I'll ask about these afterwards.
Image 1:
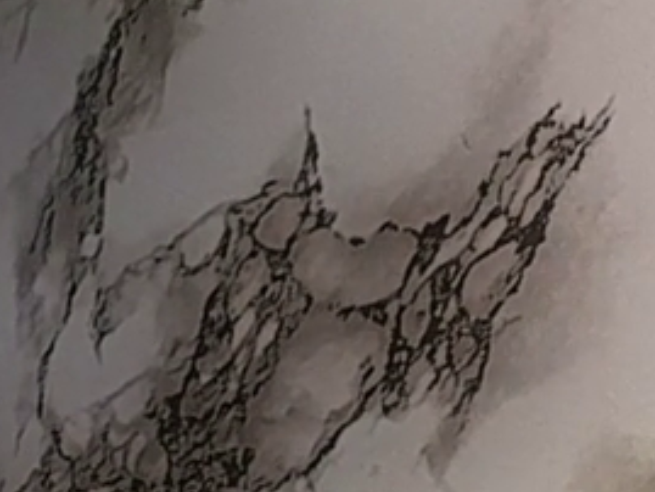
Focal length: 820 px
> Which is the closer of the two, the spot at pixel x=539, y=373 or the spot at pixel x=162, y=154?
The spot at pixel x=539, y=373 is nearer.
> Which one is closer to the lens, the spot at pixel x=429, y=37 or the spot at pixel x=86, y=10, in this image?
The nearer one is the spot at pixel x=429, y=37.
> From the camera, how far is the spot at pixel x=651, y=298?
Roughly 0.139m from the viewpoint.
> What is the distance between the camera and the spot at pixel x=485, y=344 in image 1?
Somewhere near 0.151m.
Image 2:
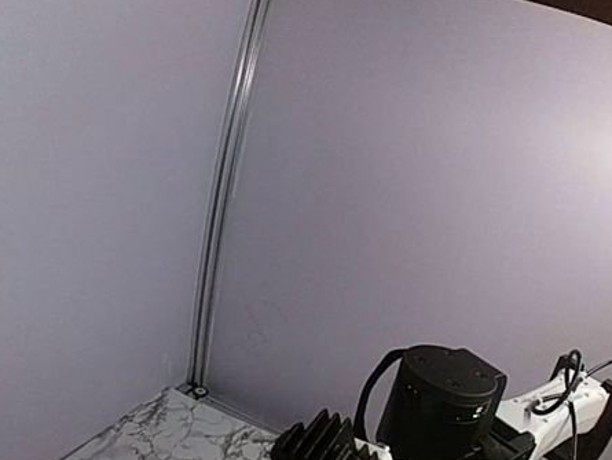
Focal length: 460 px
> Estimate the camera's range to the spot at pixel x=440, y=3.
Roughly 0.748m.
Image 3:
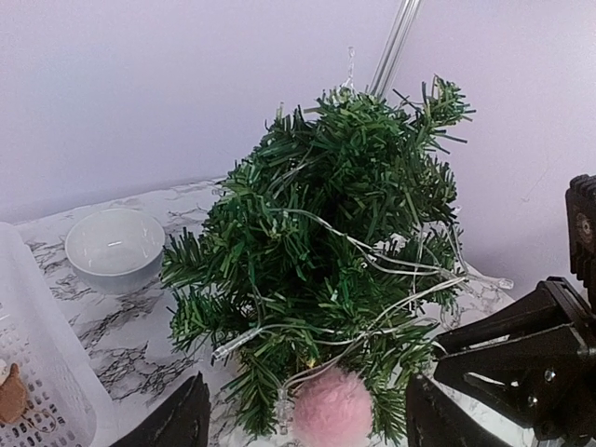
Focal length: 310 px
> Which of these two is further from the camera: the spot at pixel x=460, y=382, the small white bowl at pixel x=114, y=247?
The small white bowl at pixel x=114, y=247, it's more distant.
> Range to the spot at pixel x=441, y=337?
0.159m or so.
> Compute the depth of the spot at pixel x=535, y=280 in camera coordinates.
Estimated at 0.571m.
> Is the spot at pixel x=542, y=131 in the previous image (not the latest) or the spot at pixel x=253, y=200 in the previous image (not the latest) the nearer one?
It looks like the spot at pixel x=542, y=131 in the previous image (not the latest) is nearer.
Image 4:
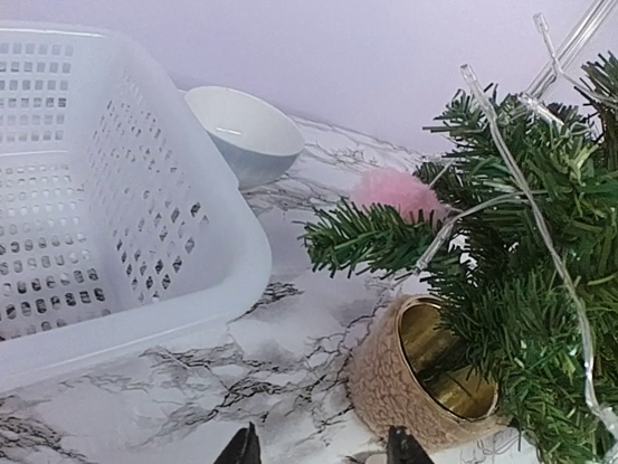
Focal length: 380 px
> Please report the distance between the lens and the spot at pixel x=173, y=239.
Maybe 0.182m.
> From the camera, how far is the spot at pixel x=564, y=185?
About 0.112m from the camera.
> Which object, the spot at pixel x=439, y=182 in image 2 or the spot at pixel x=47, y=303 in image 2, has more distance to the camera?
I'd go with the spot at pixel x=439, y=182 in image 2.
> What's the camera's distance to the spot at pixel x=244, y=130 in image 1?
I'd estimate 0.168m.
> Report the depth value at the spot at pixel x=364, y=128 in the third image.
It's 0.146m away.
